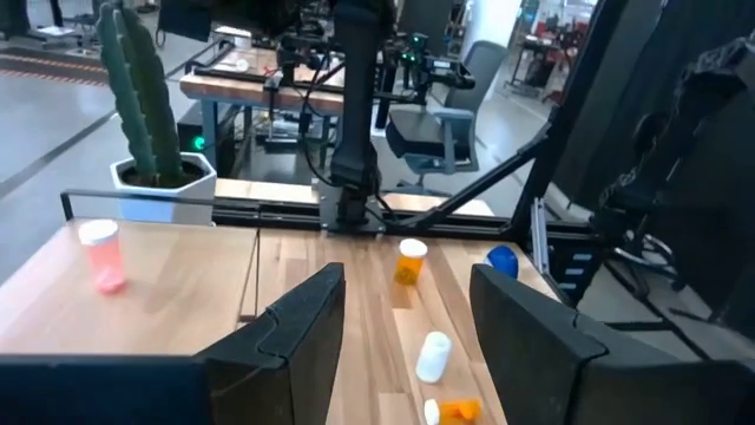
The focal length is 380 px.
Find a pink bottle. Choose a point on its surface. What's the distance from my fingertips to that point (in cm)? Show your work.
Where the fingertips would meet: at (415, 282), depth ≈ 11.0 cm
Pink bottle: at (98, 230), depth ≈ 31.5 cm
Forward = object depth − fingertip depth = 31.5 − 11.0 = 20.5 cm
Right of the fingertips ≈ -24.5 cm
Down from the fingertips ≈ -0.6 cm
Distance = √(forward² + right² + down²) = √(20.5² + (-24.5)² + (-0.6)²) = 32.0 cm
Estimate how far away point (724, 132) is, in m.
2.22
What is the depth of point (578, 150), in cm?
299.4
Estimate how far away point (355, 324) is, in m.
0.56
